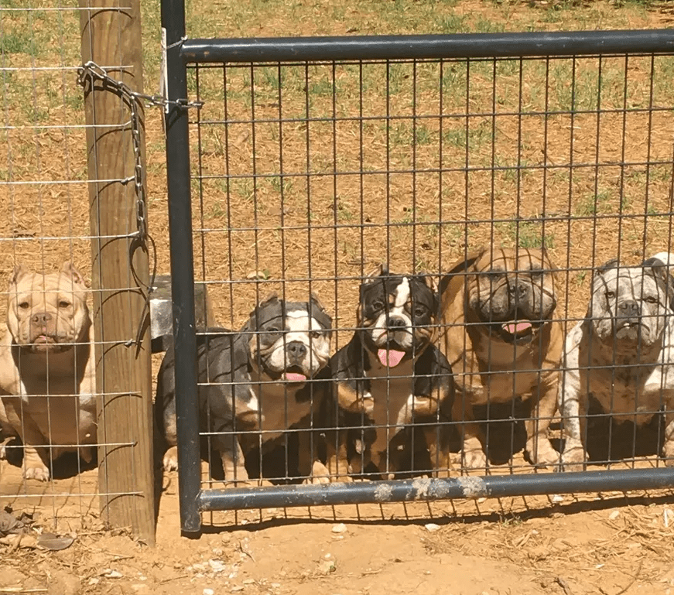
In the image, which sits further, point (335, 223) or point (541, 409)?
point (541, 409)

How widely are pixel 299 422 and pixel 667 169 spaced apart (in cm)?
519

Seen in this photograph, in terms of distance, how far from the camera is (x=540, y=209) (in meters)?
8.79

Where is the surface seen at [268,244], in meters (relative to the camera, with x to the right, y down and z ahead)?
(-0.51, -0.40, 8.45)

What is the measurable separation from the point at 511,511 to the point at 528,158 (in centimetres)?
520

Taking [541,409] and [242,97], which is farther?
[242,97]

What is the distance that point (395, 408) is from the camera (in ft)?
17.8

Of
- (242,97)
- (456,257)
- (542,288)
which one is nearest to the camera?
(542,288)

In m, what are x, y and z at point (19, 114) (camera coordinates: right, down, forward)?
(-3.03, -1.75, 10.81)

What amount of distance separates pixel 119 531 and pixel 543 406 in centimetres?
223

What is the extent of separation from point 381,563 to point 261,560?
496 millimetres

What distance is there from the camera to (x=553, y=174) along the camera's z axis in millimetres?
9503

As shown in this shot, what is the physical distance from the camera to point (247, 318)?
7.12 meters

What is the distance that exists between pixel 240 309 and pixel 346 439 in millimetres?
1878

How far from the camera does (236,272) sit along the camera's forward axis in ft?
25.6

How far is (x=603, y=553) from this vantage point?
15.7 ft

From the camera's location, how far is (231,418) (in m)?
5.36

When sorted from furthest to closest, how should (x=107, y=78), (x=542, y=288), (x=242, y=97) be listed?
(x=242, y=97), (x=542, y=288), (x=107, y=78)

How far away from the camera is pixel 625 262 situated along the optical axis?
296 inches

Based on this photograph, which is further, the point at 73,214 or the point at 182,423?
the point at 73,214

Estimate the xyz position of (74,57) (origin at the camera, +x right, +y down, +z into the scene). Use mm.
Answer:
(-3074, -2810, 13268)

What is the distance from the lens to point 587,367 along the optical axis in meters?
5.03

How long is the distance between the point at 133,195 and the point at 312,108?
20.6 ft
